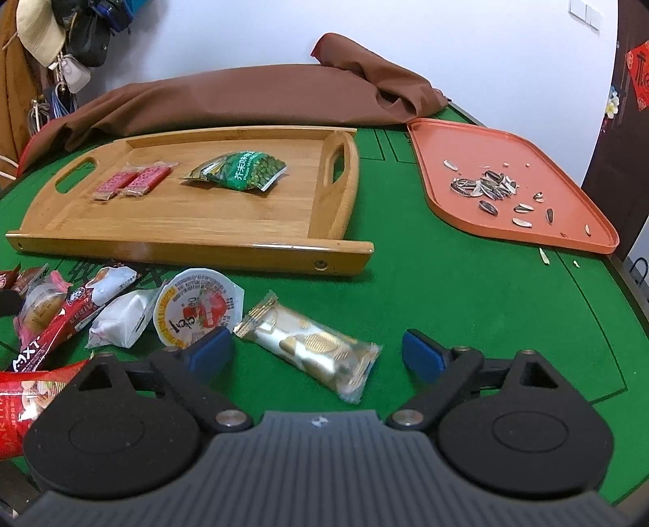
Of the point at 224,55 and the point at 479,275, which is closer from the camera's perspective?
the point at 479,275

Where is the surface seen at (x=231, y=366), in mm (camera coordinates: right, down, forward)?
(-48, 58, 149)

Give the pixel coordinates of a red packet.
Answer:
(29, 397)

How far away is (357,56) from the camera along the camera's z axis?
56.0 centimetres

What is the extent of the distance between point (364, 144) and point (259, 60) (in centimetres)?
71.7

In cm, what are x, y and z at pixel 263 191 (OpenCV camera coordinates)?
(-5.3, -6.2, 27.1)

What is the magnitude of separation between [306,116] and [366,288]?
1.205 feet

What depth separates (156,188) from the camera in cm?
28.2

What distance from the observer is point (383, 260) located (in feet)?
0.72

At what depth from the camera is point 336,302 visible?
188 millimetres

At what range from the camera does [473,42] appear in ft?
2.36

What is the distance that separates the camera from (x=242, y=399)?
13.6cm

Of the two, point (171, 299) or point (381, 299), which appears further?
point (381, 299)

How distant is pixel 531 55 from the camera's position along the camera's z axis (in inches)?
27.18

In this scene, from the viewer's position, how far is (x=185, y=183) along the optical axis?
287mm

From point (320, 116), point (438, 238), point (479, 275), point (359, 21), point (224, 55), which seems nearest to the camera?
point (479, 275)

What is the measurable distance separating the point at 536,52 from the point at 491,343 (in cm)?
115.4

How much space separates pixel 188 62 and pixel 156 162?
0.82 metres
